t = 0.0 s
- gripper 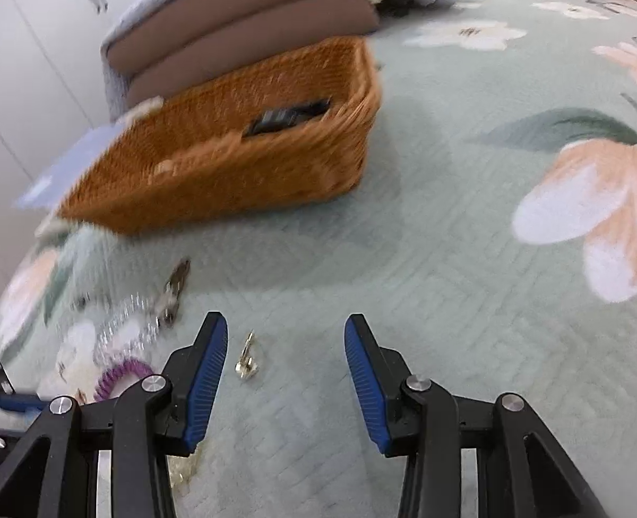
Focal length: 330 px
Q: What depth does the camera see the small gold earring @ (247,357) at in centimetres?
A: approximately 15.4 centimetres
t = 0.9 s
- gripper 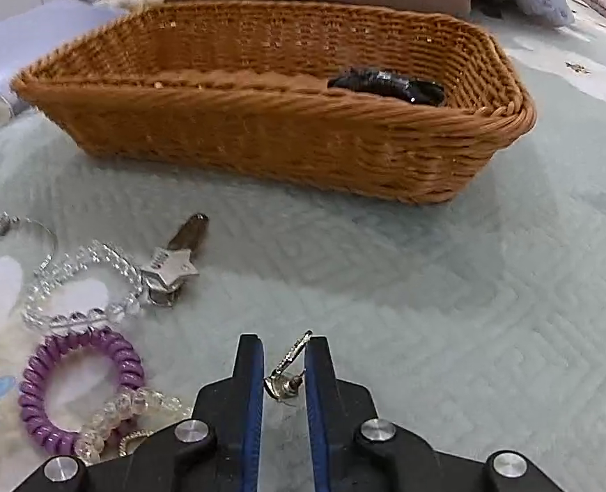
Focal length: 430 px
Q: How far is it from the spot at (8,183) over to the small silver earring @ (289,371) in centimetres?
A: approximately 23.0 centimetres
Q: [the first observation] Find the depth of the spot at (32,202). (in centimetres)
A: approximately 35.3 centimetres
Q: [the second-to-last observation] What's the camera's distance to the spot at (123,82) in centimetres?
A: approximately 61.3 centimetres
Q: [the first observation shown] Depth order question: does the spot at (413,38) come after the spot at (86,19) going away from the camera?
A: no
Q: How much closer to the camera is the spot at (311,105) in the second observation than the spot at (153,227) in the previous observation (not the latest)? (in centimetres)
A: 8.9 centimetres
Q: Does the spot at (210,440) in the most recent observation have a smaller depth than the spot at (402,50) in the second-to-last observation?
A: yes
